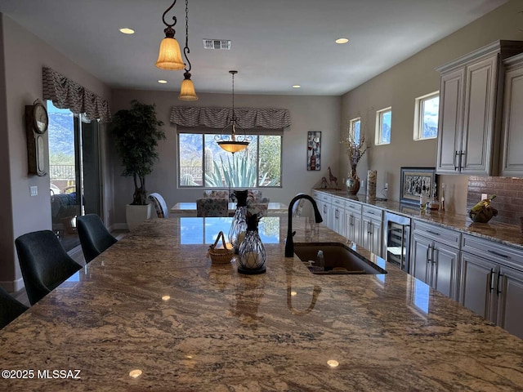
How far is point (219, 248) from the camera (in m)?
1.73
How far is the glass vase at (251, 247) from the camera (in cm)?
158.9
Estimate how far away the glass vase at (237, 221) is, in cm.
199.7
